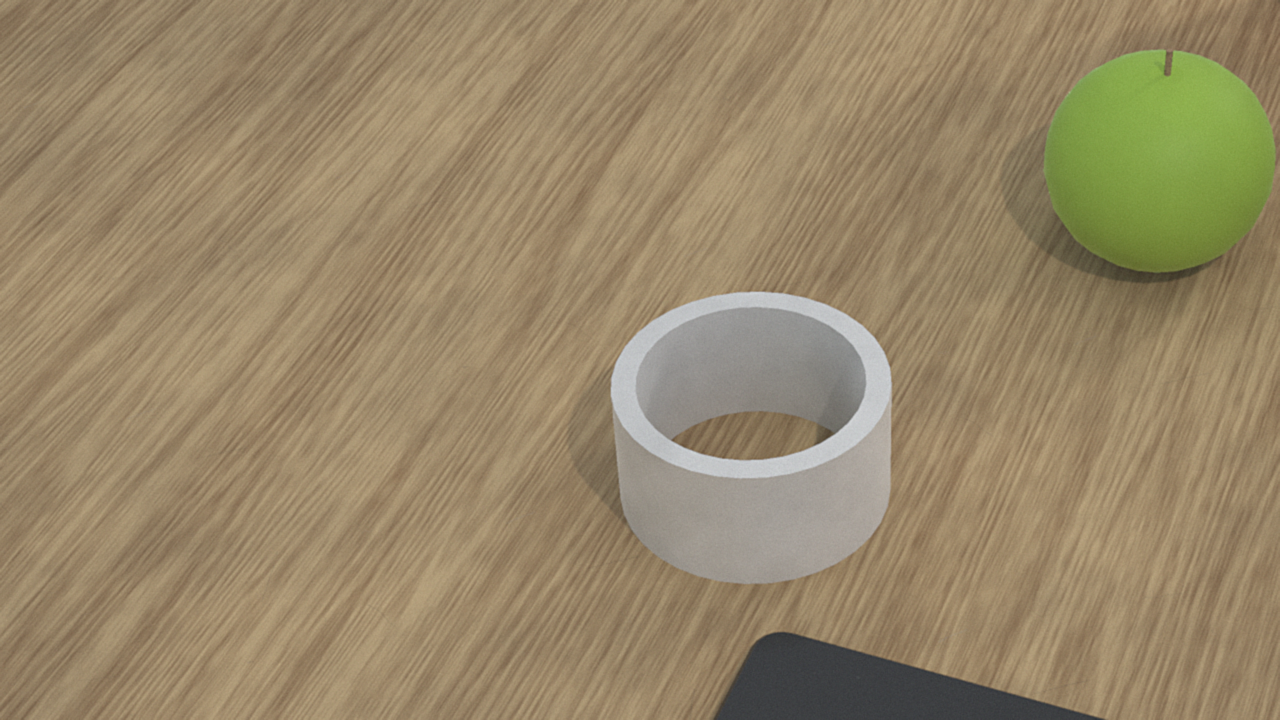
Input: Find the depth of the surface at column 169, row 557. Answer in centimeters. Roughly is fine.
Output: About 80 centimetres.
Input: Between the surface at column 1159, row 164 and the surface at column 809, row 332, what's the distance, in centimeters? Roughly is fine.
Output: About 14 centimetres.
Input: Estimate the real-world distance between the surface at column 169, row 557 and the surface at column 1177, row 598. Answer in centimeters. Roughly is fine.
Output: About 33 centimetres.
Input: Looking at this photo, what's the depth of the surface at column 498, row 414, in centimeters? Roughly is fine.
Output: About 85 centimetres.
